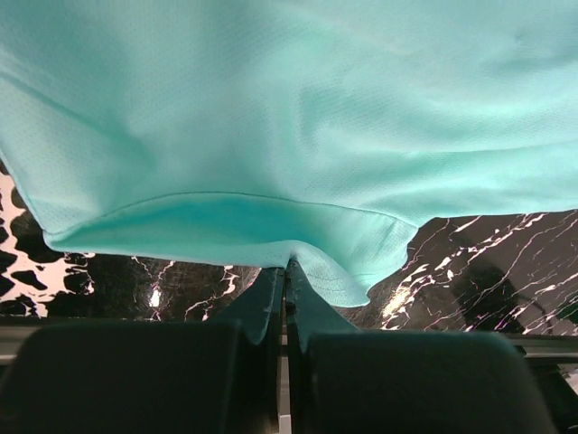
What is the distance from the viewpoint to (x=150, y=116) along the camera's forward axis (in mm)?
130

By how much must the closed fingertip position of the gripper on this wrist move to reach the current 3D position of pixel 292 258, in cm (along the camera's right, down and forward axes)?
(0.3, -0.3, 0.4)

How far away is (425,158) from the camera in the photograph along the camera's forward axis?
0.567 feet

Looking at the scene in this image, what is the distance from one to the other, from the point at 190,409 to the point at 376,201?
16.3 centimetres

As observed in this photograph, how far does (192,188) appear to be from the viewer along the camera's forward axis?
6.11 inches

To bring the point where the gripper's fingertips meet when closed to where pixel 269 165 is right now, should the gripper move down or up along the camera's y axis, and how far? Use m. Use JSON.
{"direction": "up", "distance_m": 0.043}

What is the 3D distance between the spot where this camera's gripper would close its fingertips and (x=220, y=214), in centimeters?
4.0

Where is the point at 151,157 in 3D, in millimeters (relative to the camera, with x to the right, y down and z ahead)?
(-56, -25, 141)

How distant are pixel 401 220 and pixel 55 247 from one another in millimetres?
166

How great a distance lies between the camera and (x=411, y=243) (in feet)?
0.76

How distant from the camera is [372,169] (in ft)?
0.55

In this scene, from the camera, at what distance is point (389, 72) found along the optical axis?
0.14 metres

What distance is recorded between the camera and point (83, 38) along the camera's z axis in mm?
109

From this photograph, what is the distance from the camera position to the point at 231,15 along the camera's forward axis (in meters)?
0.11

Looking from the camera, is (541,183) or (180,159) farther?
(541,183)

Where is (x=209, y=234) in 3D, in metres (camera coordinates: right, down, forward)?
(-0.037, 0.007, 0.162)

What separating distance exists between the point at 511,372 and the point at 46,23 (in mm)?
139

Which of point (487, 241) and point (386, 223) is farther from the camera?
point (487, 241)

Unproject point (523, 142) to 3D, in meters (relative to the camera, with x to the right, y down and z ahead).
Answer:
(0.118, -0.040, 0.177)

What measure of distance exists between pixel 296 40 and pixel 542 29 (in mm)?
101

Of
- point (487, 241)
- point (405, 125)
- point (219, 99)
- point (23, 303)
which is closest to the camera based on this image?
point (219, 99)

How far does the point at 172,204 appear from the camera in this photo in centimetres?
15.5

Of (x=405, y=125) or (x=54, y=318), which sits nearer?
(x=405, y=125)

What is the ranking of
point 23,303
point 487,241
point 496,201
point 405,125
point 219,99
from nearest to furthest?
point 219,99, point 405,125, point 23,303, point 496,201, point 487,241

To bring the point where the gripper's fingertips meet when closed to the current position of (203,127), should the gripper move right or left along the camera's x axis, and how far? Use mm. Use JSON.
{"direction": "left", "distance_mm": 32}

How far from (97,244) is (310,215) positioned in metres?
0.10

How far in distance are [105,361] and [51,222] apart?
0.435 feet
